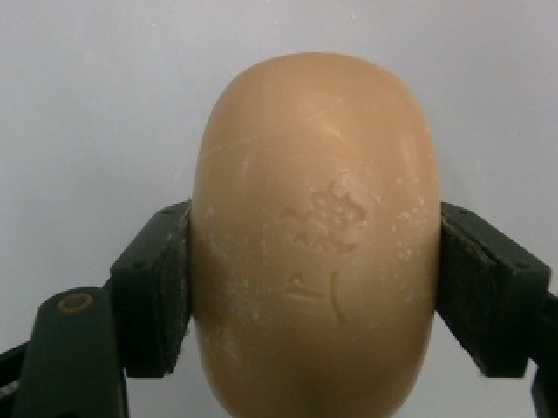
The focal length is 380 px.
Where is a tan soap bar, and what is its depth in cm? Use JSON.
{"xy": [314, 206], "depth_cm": 7.4}
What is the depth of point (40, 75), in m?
0.14
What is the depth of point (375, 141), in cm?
7.7
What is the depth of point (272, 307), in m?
0.08
